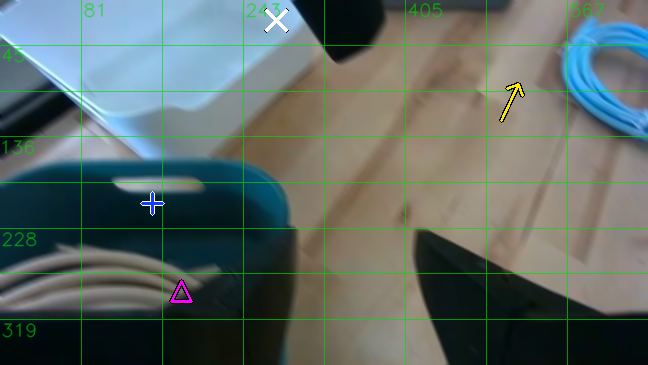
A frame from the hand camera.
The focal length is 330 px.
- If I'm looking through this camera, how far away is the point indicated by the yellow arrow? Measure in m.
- 0.323 m
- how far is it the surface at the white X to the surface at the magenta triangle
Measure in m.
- 0.264 m
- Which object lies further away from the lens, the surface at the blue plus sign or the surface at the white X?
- the surface at the white X
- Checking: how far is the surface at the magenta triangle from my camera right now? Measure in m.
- 0.175 m
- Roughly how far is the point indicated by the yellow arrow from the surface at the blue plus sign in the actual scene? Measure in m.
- 0.340 m
